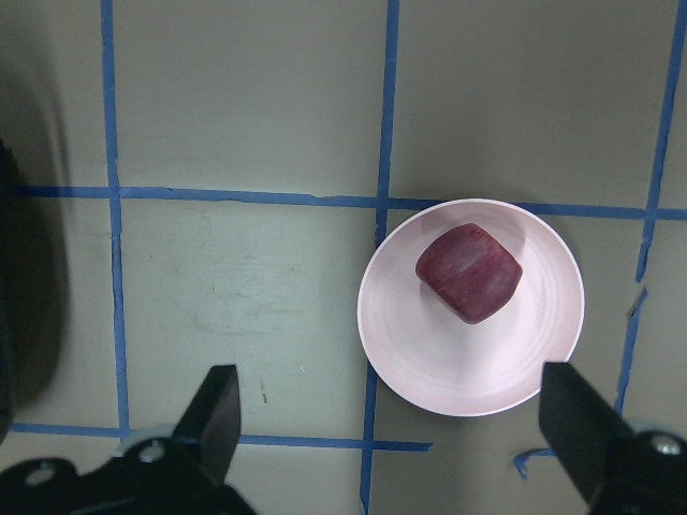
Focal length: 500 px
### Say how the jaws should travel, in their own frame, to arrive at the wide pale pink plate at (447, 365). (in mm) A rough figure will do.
It's 71 millimeters to the right, 128 millimeters down and 297 millimeters forward in the gripper's frame.

